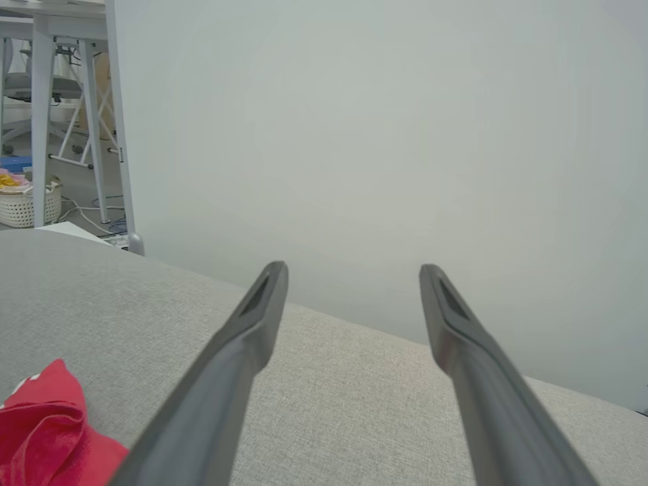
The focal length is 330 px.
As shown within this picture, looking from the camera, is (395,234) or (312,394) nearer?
(312,394)

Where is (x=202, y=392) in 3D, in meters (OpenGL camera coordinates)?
(-0.024, -0.030, -0.066)

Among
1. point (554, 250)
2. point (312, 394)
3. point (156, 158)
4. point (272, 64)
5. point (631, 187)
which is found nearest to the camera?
point (312, 394)

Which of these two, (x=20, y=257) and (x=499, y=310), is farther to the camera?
(x=499, y=310)

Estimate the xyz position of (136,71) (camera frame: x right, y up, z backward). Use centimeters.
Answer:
(-39.2, 35.9, -69.4)

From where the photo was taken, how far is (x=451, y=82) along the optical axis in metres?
0.48

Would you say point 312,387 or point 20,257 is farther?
point 20,257

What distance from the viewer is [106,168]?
2.25m

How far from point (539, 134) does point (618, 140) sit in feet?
0.34

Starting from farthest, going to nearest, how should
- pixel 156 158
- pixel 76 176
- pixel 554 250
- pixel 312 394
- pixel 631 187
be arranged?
pixel 76 176 → pixel 156 158 → pixel 554 250 → pixel 631 187 → pixel 312 394

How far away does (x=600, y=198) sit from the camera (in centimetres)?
46.4

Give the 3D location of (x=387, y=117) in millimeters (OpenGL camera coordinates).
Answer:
(104, 207, -537)

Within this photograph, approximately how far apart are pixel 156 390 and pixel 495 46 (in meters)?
0.58

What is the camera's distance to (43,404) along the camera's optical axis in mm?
205

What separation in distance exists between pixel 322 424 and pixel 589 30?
0.57 meters

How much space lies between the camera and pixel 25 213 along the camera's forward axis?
1.32 metres

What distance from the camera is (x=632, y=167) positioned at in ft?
1.42

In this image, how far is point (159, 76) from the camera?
26.62 inches

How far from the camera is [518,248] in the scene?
533 millimetres

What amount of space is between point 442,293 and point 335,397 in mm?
274

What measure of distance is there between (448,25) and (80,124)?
2693mm

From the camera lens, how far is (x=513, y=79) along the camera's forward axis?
1.481 ft

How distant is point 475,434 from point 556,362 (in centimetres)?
67.0
